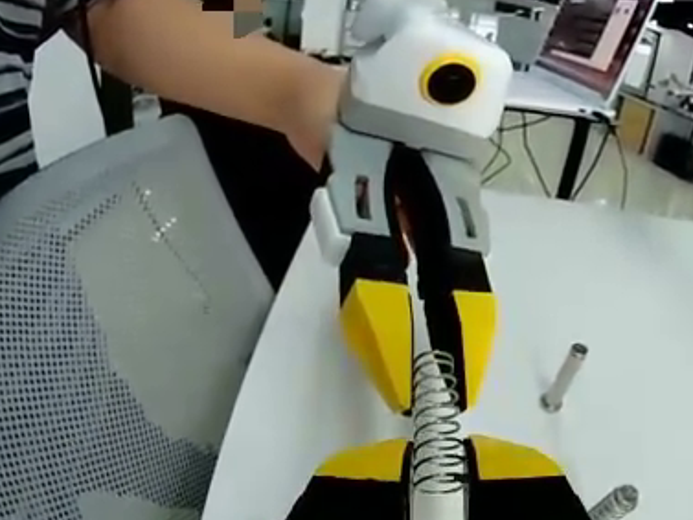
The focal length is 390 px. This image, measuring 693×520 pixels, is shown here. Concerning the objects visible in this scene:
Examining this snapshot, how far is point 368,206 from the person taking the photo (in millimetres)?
163

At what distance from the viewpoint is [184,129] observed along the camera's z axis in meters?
0.27

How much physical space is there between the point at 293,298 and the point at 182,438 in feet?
0.52

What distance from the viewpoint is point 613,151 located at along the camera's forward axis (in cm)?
365.2

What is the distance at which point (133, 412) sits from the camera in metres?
0.19

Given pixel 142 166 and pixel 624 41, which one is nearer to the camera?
pixel 142 166

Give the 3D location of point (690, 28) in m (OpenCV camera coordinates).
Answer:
(4.613, -3.493, 3.147)

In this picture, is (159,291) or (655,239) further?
(655,239)

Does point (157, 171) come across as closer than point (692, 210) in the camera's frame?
Yes

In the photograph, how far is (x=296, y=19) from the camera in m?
4.68

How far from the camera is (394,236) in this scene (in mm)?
158

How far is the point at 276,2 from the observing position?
4.61 m

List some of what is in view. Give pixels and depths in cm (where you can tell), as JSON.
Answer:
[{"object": "spring", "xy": [440, 416], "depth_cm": 12.1}, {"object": "grey mesh chair", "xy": [61, 386]}]

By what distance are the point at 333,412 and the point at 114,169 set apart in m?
0.21

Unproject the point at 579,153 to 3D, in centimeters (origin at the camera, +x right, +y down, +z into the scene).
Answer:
(49.4, -24.0, 71.2)

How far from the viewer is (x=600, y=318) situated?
30.6 cm

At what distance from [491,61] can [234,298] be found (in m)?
0.25

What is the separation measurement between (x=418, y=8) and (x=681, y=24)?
20.940 ft
